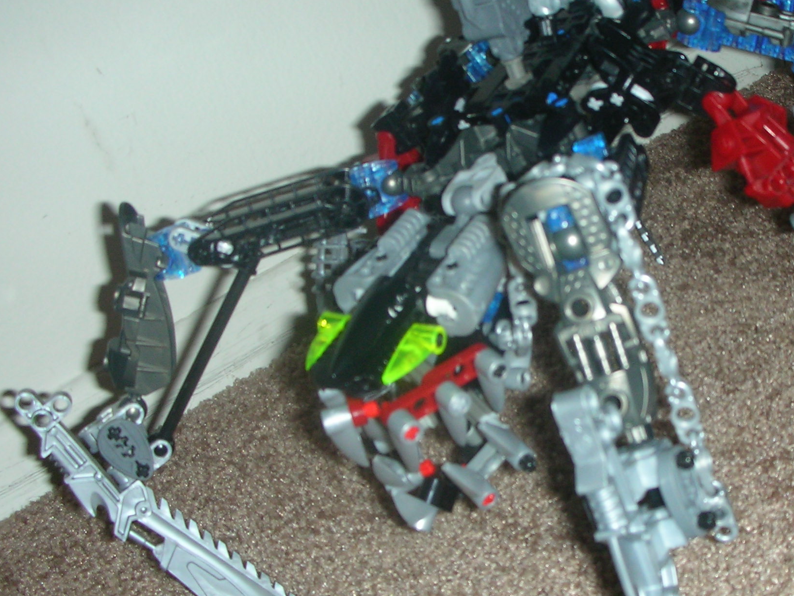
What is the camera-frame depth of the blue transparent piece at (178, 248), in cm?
47.8
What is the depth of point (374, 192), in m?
0.541
